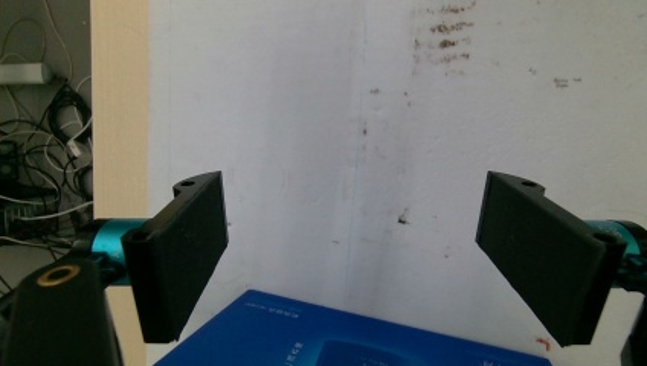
What depth does the camera see the box at column 344, row 339 at? Tell me briefly.
It's about 24.0 cm away.
Straight-line distance, the spot at column 421, row 144 to the box at column 344, row 339? Tell me briefly.
Straight line: 15.6 cm.
Give the depth of the spot at column 441, row 272 relative to the camera. Tell me briefly.
Approximately 25.8 cm.
What's the length of the vector from the spot at column 551, row 118 to the spot at column 441, row 272? Tell me briefly.
I'd say 13.6 cm.
Find the distance between the spot at column 421, row 144 and the camera. Tell me briefly.
About 25.2 cm.
Please tell me the depth of the spot at column 145, row 166 as seen from the camera. Tell me briefly.
Looks like 33.9 cm.
